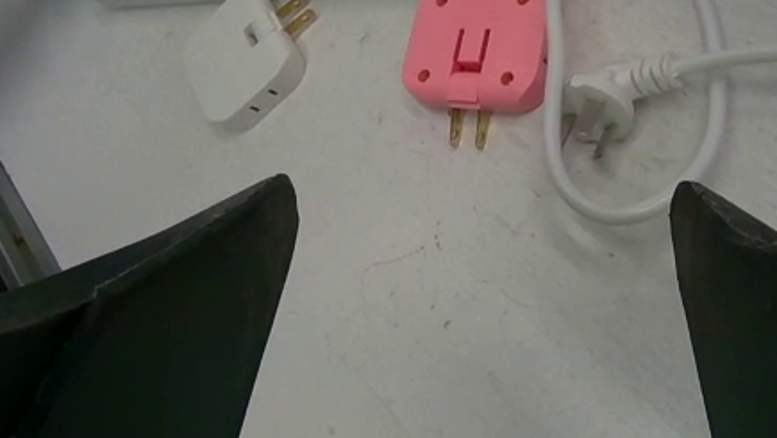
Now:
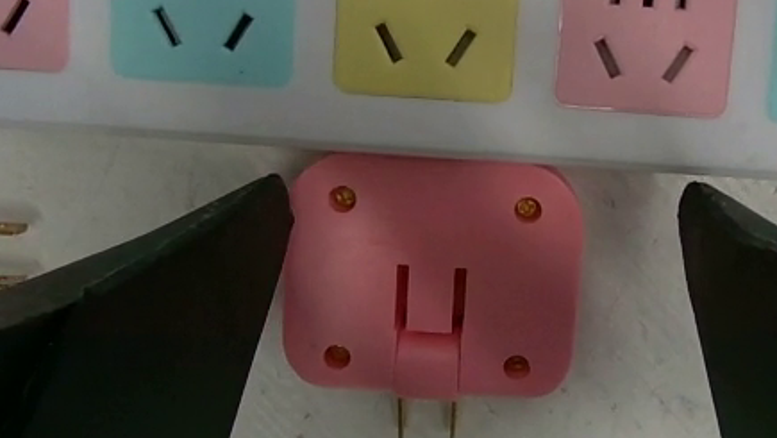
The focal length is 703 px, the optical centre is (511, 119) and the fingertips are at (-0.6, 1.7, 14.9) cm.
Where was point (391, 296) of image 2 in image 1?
[453, 44]
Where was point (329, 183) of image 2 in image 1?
out of view
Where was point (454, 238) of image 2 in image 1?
[487, 14]
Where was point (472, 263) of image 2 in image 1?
[493, 26]
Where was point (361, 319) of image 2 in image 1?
[438, 56]
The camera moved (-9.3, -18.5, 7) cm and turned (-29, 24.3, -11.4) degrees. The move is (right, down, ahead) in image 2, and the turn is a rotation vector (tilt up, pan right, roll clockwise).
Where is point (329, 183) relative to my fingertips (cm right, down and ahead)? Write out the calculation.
Match in image 1: out of view, so can't triangulate
Depth by eye ≈ 14.7 cm
Right of the camera = (x - centre x) * depth / focal length = (329 - 511) * 14.7 / 703 = -3.8 cm
Down from the camera = (y - centre y) * depth / focal length = (183 - 119) * 14.7 / 703 = 1.3 cm
From the fingertips = (right, down, depth) - fingertips = (-3.8, 1.3, 14.7) - (-0.6, 1.7, 14.9) = (-3.2, -0.4, -0.2) cm
If I closed now, would that point be between the fingertips? maybe
